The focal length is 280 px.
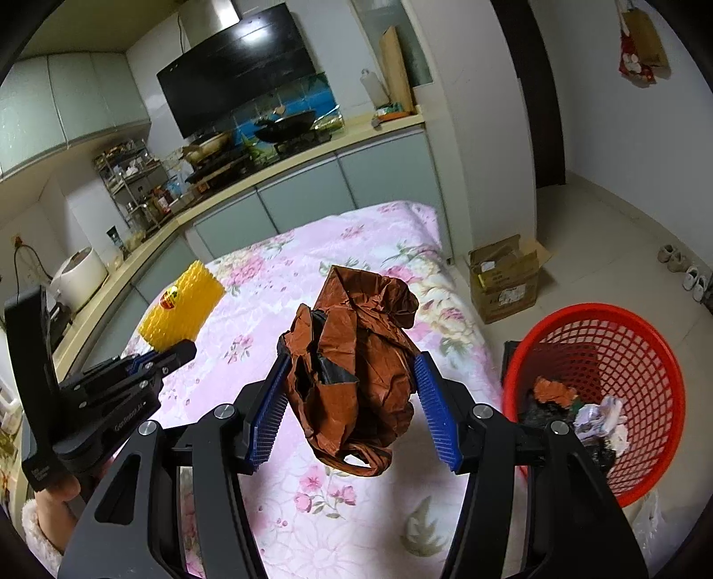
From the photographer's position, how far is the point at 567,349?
0.758 feet

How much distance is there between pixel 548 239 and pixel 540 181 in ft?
2.642

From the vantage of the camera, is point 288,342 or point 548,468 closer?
point 548,468

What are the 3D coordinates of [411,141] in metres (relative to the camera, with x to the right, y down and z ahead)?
(0.231, -0.612, 0.978)

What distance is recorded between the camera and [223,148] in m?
1.118

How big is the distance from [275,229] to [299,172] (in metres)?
0.283

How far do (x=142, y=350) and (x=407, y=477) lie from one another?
52.2 centimetres

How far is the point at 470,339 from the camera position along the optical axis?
0.778ft

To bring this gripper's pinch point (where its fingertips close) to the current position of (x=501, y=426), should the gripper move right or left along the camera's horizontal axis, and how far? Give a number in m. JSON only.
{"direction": "right", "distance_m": 0.041}

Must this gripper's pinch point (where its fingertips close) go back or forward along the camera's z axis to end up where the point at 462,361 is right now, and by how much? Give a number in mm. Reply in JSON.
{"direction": "forward", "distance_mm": 84}

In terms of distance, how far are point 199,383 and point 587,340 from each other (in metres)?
0.479

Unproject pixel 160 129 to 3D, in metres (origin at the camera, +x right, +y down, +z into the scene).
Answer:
(-1.223, -1.030, 1.177)

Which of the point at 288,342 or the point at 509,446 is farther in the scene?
the point at 288,342

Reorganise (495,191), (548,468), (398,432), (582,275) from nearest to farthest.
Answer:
(548,468) → (398,432) → (495,191) → (582,275)

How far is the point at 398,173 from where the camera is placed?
1061 mm

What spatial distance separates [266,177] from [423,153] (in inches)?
25.89

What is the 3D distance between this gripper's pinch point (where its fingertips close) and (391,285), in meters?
0.046

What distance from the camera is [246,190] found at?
1049mm

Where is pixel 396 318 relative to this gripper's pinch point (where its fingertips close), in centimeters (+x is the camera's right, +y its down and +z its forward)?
(2.1, -2.3, 1.3)

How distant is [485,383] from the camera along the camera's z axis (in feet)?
0.637

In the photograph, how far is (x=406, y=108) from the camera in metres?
0.924

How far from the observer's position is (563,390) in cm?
20.8

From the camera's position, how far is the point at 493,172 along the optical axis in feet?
2.650

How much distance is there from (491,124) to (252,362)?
3.114 ft

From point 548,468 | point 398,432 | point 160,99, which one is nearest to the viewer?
point 548,468

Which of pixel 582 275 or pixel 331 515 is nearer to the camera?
pixel 331 515

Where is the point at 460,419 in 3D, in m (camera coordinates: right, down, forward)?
(0.031, 0.037, 0.069)
